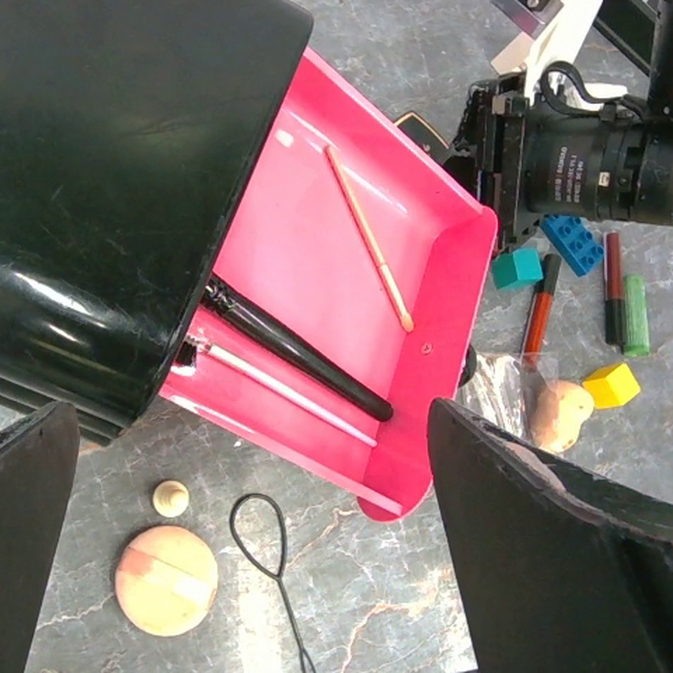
In a horizontally mirrored copy of this shot, the yellow block at pixel x=613, y=386 sits on which side of the thin white stick at pixel x=229, y=358, right or left?
(a) right
(b) left
(b)
If someone accidentally deleted half the image and the thin white stick at pixel x=229, y=358 survived, which half went, right or left?
(a) right
(b) left
(a)
For an observer way out past the thin white stick at pixel x=229, y=358 and the yellow block at pixel x=613, y=386, facing the camera, which would be the background object, the yellow block at pixel x=613, y=386 or the thin white stick at pixel x=229, y=358?
(a) the yellow block
(b) the thin white stick
(b)
To make the yellow block at pixel x=613, y=386 as far from the camera as the thin white stick at pixel x=229, y=358, which way would the yellow block at pixel x=613, y=386 need to move, away from the camera or toward the camera?
(a) toward the camera
(b) away from the camera
(a)
